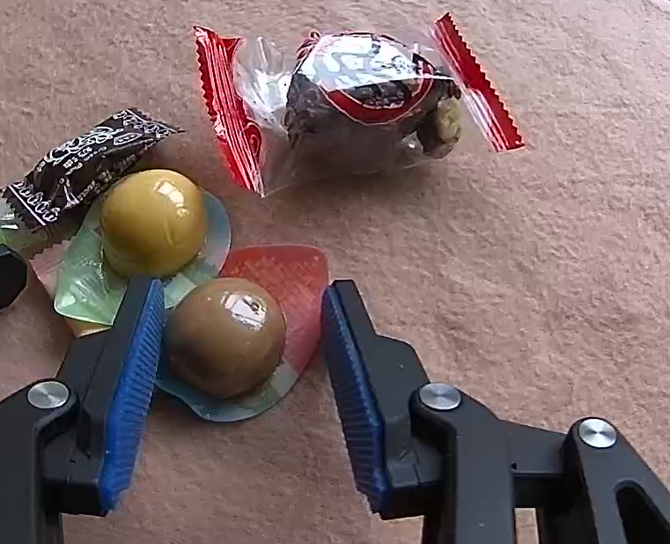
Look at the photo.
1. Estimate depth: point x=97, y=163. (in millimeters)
130 millimeters or so.
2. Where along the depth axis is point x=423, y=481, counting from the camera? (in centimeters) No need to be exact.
Depth: 8 centimeters.
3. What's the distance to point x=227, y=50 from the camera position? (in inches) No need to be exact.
6 inches.
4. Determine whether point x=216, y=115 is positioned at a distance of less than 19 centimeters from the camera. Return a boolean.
true
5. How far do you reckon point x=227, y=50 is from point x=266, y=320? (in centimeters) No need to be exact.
My estimate is 8 centimeters.
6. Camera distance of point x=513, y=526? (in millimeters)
62 millimeters, roughly.
